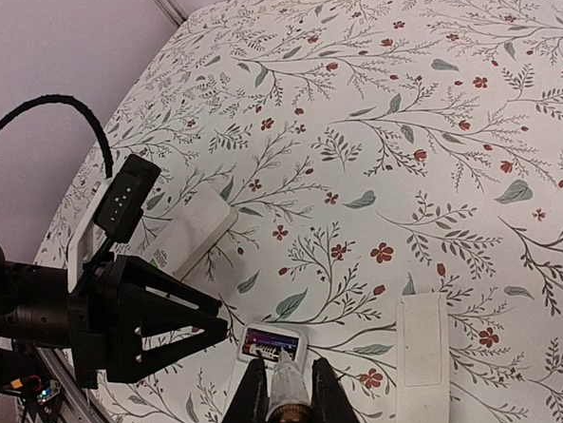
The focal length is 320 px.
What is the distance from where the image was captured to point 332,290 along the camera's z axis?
0.809 feet

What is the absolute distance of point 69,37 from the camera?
0.482 m

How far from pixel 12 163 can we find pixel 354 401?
0.642 meters

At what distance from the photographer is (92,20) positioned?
1.673 ft

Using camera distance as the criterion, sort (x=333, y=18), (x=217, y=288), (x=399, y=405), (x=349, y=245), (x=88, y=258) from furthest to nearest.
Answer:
1. (x=333, y=18)
2. (x=217, y=288)
3. (x=349, y=245)
4. (x=88, y=258)
5. (x=399, y=405)

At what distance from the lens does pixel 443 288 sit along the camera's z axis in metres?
0.210

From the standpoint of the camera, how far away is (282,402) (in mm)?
69

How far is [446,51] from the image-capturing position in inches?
11.61

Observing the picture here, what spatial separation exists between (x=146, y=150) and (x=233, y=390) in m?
0.351

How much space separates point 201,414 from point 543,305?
0.288m

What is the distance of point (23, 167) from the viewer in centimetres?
47.0

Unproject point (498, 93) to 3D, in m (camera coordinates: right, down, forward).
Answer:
(0.210, -0.113, 0.249)

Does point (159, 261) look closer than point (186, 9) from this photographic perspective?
Yes

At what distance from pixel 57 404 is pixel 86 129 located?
50.8 centimetres

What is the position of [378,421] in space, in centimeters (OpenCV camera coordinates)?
(6.8, 14.8, 18.9)

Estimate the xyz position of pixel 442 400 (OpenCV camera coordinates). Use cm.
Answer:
(10.0, 11.8, 16.1)

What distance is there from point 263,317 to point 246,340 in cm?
2.6

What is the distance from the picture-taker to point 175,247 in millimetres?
311

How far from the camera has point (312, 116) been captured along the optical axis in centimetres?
33.3

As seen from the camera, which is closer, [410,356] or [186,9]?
[410,356]

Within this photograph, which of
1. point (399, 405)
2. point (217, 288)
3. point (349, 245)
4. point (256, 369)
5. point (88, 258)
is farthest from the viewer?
point (217, 288)

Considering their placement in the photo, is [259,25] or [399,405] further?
[259,25]

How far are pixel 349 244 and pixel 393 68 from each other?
20.2 centimetres
